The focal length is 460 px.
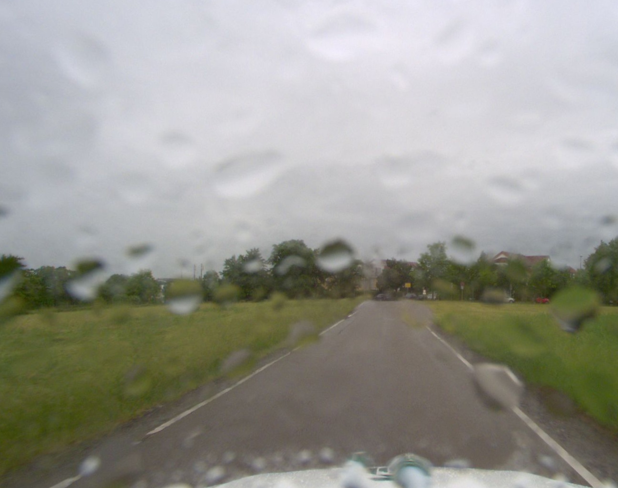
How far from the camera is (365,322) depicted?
78.2 feet

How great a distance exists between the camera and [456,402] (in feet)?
20.1

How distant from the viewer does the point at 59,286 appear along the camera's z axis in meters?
73.7

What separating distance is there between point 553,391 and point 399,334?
10.5 metres

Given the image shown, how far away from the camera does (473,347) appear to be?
12.2 metres

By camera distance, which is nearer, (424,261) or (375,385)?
(375,385)

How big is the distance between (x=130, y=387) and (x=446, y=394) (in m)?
4.66

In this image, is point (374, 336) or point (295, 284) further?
point (295, 284)

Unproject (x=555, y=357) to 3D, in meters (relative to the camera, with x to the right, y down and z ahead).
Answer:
(4.67, 2.10, 7.96)

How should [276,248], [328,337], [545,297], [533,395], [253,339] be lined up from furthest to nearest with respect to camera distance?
[276,248] → [545,297] → [328,337] → [253,339] → [533,395]

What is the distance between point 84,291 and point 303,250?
34.4m

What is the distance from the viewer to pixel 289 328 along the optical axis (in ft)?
53.7

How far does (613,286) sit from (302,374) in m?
70.5

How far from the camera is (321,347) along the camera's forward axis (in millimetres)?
13280

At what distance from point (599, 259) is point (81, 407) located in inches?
2886

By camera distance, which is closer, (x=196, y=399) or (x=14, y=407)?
(x=14, y=407)

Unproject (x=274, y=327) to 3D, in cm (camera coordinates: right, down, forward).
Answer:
(-100, 263, 1468)

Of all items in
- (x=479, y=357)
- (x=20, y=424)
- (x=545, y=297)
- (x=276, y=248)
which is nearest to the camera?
(x=20, y=424)

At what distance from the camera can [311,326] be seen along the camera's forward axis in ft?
64.6

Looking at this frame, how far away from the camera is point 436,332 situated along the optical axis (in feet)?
58.0

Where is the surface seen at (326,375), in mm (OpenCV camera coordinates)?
(362, 2436, 8477)

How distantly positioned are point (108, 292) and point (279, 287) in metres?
28.8

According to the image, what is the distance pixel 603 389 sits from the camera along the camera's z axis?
549 centimetres
